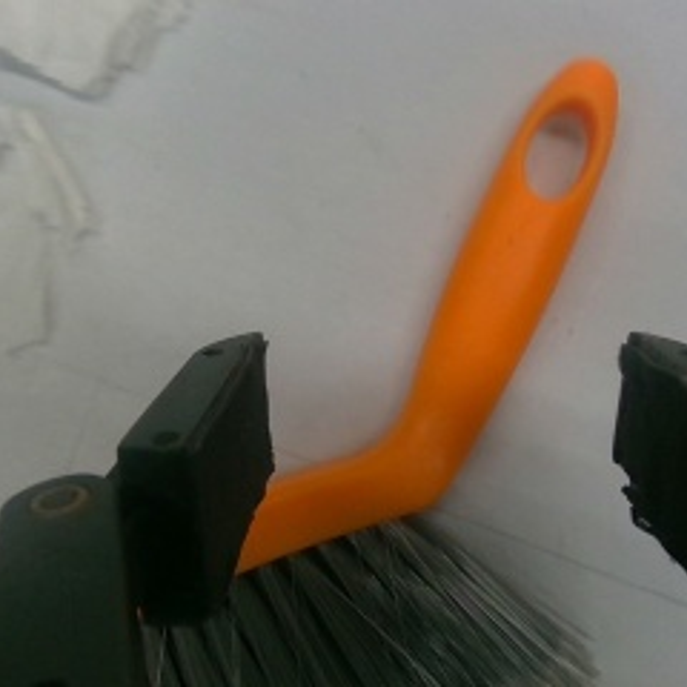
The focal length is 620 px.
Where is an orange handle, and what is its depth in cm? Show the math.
Pixel: (379, 485)
Edges: (320, 542), (614, 115)
Apparent size = sqrt((614 - 320)^2 + (542 - 115)^2) = 518 px
Physical size: about 12.4 cm
Depth = focal length * physical size / apparent size = 620 * 12.4 / 518 = 14.8 cm
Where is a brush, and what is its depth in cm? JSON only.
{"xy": [364, 605], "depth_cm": 15.5}
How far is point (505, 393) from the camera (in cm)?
16.0
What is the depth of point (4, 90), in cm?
16.8
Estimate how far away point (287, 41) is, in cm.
16.4
